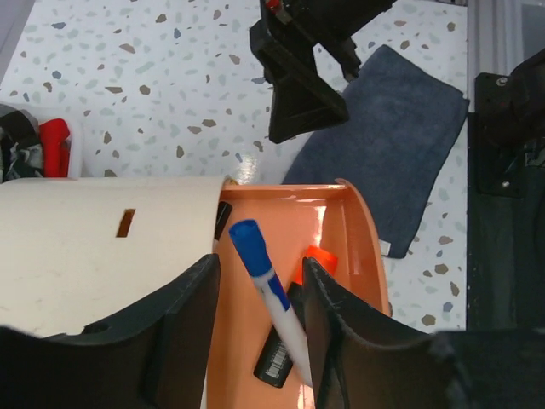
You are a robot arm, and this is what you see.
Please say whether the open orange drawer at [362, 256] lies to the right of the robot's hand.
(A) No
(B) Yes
(B)
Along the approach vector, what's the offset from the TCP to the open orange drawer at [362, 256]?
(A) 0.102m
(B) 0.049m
(B)
